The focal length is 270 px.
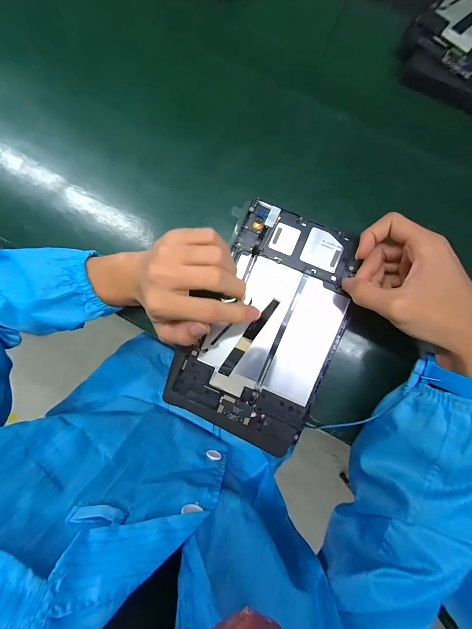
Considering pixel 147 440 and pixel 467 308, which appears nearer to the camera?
pixel 467 308

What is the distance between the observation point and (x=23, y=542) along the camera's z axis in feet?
0.570

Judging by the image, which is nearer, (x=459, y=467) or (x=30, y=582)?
(x=30, y=582)

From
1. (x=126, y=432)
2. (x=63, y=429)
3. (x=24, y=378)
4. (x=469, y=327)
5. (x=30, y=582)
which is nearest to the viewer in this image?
(x=30, y=582)

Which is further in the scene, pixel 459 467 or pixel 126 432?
pixel 126 432

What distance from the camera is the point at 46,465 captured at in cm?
21.6

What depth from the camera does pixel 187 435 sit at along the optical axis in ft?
1.158

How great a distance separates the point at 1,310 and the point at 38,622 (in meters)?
0.257

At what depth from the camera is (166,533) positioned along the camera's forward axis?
0.195 meters

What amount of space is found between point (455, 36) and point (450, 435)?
0.442 m

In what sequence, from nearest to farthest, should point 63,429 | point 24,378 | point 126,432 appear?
point 63,429
point 126,432
point 24,378

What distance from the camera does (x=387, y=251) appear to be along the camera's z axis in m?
0.274

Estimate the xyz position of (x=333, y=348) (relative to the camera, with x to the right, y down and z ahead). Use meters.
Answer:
(0.108, 0.038, 0.298)

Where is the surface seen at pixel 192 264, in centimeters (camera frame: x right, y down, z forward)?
(-3.5, -4.0, 21.3)

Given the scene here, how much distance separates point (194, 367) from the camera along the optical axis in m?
0.302

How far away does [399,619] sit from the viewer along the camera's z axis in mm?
233

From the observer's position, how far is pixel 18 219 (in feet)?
1.152

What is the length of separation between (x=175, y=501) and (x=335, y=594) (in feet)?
0.560

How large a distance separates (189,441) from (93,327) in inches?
38.74

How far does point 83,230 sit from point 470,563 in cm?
52.2

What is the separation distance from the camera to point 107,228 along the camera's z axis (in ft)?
1.127

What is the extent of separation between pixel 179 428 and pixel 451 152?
1.659 ft

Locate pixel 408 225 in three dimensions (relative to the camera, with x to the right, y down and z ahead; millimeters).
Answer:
(157, -81, 243)
